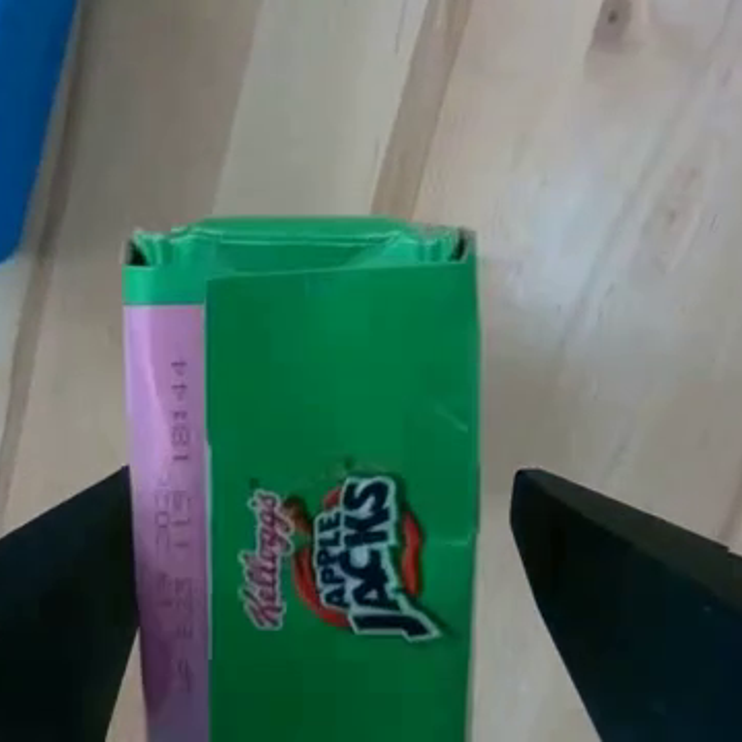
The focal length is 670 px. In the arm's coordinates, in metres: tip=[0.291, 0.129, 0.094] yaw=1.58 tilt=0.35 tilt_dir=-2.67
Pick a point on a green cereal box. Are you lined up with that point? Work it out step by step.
Green cereal box: at (301, 514)
Spot straight below the gripper: (337, 493)
Offset right in the picture ≈ -0.001 m
Offset up in the picture ≈ 0.005 m, ignoring height (the point only appears below the landing spot because of the viewpoint)
Picture right, in the arm's axes = (cos(yaw), sin(yaw)) = (cos(1.58), sin(1.58)) = (-0.009, 1.000)
Picture up, in the arm's axes = (-sin(yaw), cos(yaw)) = (-1.000, -0.009)
Move = offset right × picture right + offset up × picture up = -0.001 × (-0.009, 1.000) + 0.005 × (-1.000, -0.009) = (-0.005, -0.001) m
New position = tip + move = (0.291, 0.129) + (-0.005, -0.001) = (0.286, 0.128) m
Length of the move = √((-0.005)² + (-0.001)²) = 0.005 m
Lined up (within 0.02 m)? 0.005 < 0.02, so yes
